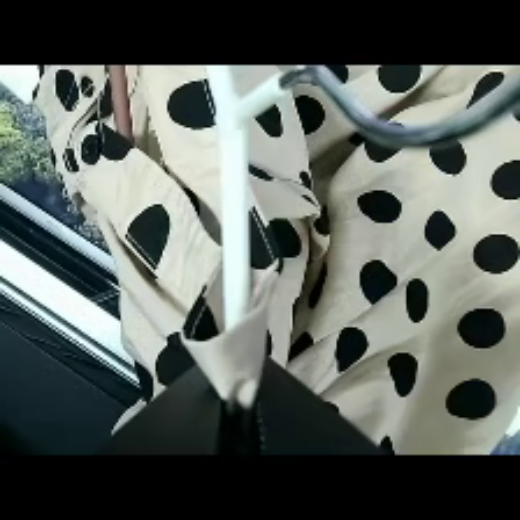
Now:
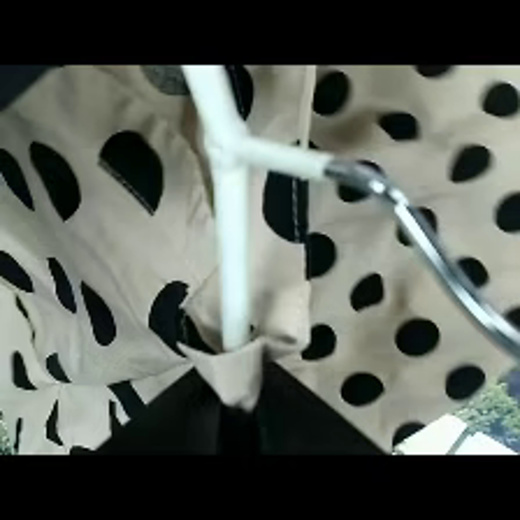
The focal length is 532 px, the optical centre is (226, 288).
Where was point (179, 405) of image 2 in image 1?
on the gripper
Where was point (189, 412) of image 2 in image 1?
on the gripper
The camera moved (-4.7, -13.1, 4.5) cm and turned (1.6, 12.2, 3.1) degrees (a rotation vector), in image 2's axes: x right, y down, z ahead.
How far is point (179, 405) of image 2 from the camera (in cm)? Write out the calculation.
In image 1: it moves with the camera, so can't triangulate
Depth by eye ≈ 14.5 cm
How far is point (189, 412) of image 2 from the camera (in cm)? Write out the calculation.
In image 1: it moves with the camera, so can't triangulate
Depth by eye ≈ 14.2 cm
